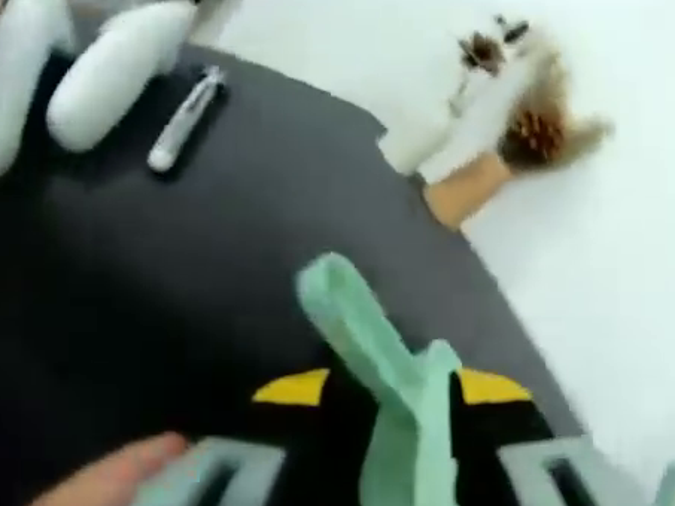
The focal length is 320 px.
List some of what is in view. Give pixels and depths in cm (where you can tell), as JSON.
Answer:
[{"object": "white vase", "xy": [423, 140], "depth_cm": 44.1}, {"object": "dark grey tabletop", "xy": [125, 267], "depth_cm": 9.1}, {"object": "tan vase", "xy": [471, 185], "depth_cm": 44.3}, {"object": "mint green dustpan", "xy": [400, 438]}]

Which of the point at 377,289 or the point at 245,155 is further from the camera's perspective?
the point at 377,289

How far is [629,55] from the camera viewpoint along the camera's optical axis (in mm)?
334

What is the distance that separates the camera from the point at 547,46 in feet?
1.400

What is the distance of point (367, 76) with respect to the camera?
0.623 metres

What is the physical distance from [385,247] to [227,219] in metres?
0.156

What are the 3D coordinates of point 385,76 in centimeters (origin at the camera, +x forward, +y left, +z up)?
(60.6, -9.4, 38.8)

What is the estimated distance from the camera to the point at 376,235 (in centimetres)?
26.7

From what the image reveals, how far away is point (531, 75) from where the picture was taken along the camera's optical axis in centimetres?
39.8

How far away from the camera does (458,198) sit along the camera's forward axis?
456 mm

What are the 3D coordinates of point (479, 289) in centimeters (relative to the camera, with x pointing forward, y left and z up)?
(44.5, -21.5, -6.0)

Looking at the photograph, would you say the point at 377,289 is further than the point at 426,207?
No

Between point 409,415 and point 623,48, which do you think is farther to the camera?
point 623,48

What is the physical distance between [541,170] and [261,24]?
2.713 ft

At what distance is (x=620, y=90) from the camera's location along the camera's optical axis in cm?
37.2

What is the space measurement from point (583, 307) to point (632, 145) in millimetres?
372

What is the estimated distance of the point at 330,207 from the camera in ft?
0.759

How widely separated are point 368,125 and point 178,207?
0.440 m
